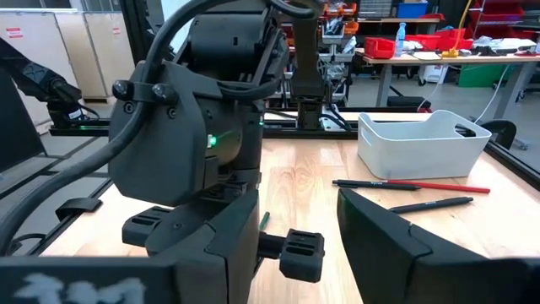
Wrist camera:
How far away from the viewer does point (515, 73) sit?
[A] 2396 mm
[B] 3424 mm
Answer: A
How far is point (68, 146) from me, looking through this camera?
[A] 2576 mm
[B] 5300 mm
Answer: A
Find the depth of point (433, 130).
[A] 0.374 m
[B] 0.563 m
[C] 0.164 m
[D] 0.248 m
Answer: B
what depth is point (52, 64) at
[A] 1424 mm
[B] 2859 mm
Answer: B
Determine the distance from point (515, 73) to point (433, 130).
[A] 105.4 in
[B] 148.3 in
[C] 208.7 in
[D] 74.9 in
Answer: A
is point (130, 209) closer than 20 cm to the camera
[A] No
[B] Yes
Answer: A
